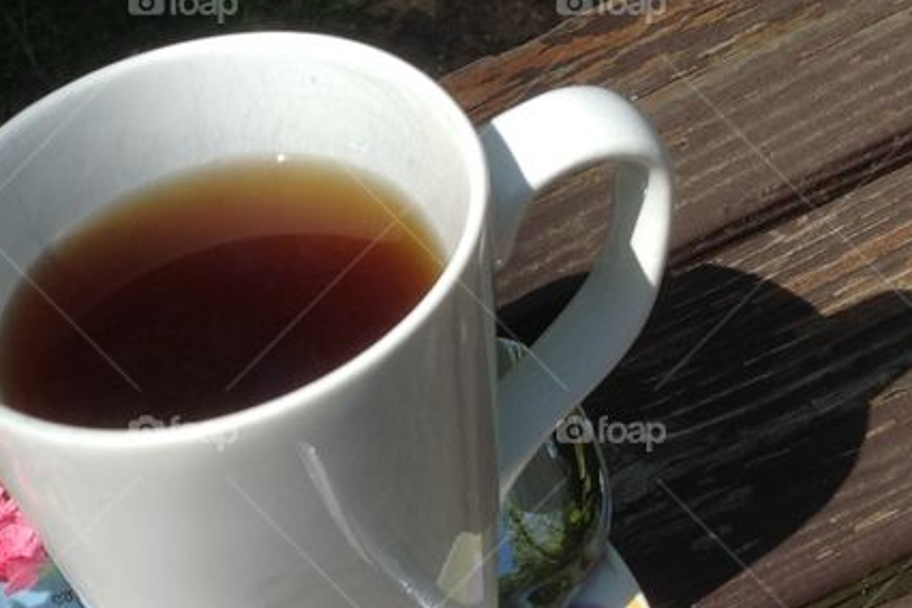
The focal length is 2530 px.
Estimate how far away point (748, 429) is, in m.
0.460
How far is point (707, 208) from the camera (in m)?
0.490
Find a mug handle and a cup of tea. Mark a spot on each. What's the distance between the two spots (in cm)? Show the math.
Mug handle: at (615, 270), depth: about 39.9 cm
Cup of tea: at (272, 373), depth: about 40.6 cm
Gap in the image plane: about 5.6 cm
Depth gap = 40.6 - 39.9 = 0.7 cm
Distance = sqrt(gap in the image plane^2 + depth gap^2) = sqrt(5.6^2 + 0.7^2) = 5.6 cm
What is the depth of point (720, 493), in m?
0.454
